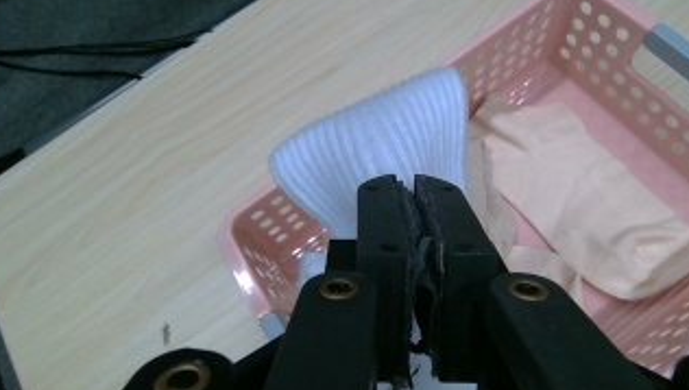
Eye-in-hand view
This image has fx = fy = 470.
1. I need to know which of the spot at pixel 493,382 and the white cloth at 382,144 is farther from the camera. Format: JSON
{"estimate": "white cloth at 382,144"}
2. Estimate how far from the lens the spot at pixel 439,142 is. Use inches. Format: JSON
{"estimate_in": 6.0}
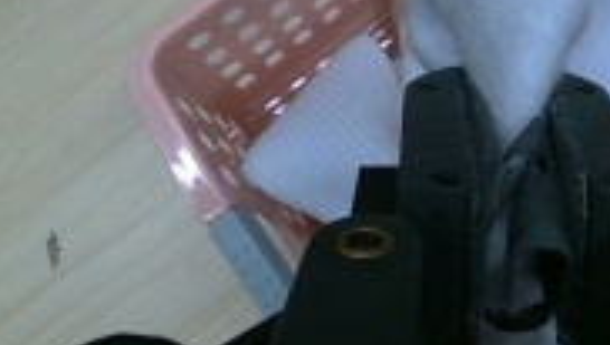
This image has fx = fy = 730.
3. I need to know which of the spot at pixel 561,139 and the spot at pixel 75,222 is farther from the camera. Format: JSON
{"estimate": "spot at pixel 75,222"}
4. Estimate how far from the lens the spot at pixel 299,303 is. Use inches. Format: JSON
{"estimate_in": 2.6}
